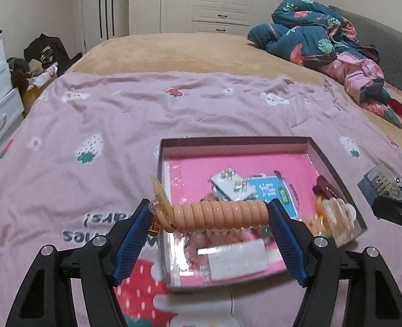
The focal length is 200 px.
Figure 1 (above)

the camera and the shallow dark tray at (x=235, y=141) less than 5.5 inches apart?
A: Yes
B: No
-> B
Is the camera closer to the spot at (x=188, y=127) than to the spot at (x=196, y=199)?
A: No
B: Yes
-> A
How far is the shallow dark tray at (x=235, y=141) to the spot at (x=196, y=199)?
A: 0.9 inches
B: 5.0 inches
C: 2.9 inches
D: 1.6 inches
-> B
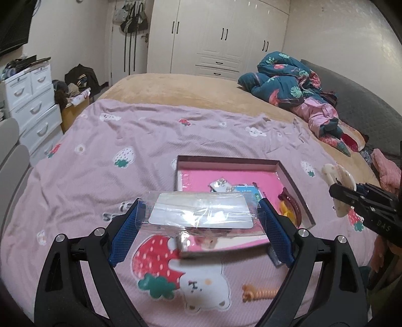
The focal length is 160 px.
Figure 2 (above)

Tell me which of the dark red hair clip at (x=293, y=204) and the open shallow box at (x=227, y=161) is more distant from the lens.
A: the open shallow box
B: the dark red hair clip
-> A
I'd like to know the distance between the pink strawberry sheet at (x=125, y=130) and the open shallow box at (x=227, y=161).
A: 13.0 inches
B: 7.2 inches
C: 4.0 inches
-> A
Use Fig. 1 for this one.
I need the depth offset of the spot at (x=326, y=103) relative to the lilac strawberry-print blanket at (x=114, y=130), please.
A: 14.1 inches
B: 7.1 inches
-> B
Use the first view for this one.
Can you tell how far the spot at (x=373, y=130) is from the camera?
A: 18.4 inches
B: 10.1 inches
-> A
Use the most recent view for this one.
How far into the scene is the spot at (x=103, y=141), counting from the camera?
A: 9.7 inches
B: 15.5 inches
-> B
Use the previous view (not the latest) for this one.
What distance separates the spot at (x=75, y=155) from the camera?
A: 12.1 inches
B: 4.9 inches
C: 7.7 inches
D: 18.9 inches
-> A
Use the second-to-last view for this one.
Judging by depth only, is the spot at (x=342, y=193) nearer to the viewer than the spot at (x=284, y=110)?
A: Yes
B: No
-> A
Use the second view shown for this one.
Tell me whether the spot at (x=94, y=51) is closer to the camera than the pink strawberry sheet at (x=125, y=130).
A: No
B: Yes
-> A
